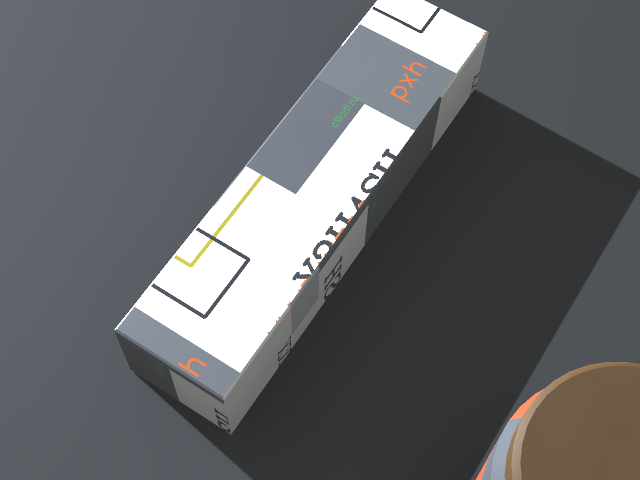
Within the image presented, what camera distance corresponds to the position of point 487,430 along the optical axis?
0.389 metres

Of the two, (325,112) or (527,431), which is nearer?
(527,431)

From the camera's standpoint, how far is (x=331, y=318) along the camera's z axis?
0.409 meters

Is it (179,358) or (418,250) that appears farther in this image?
(418,250)

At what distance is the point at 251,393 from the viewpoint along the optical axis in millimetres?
382

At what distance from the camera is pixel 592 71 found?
466mm

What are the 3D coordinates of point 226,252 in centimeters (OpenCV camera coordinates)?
(-3.4, 0.5, 37.7)

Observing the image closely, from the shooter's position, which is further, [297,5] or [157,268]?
[297,5]

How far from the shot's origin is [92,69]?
1.520 ft

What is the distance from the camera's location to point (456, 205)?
433 millimetres

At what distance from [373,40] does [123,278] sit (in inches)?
5.47

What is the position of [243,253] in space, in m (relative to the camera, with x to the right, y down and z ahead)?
(-0.028, 0.005, 0.377)

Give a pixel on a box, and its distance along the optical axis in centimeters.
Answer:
[301,210], 38.5 centimeters

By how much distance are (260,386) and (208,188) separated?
9.3 centimetres

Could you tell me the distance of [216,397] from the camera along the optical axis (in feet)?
1.163

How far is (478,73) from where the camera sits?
45.0 centimetres

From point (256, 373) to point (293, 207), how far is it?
62 millimetres

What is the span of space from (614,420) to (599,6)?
0.850ft
